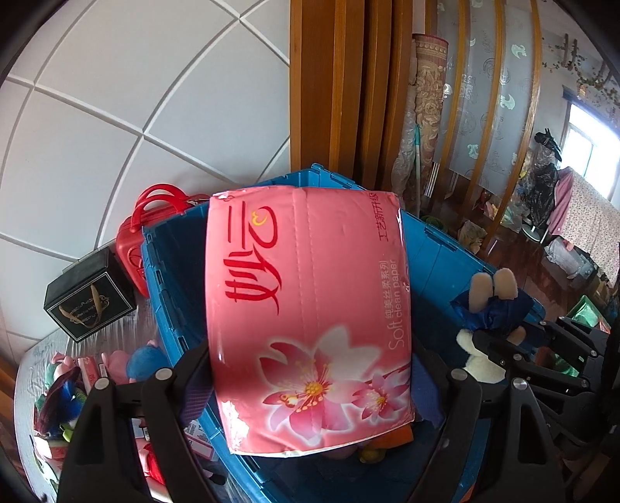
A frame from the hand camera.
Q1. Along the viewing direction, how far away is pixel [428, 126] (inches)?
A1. Close to 34.0 in.

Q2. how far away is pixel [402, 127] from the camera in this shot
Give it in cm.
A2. Pixel [402, 127] sits about 82.3 cm away.

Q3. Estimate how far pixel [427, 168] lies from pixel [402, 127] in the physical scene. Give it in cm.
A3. It's about 32.3 cm.

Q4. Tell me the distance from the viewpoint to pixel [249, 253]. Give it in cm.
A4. Around 9.1 cm.

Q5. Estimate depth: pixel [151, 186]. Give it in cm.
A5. It's about 53.9 cm away.

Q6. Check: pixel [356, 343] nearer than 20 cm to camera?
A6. yes

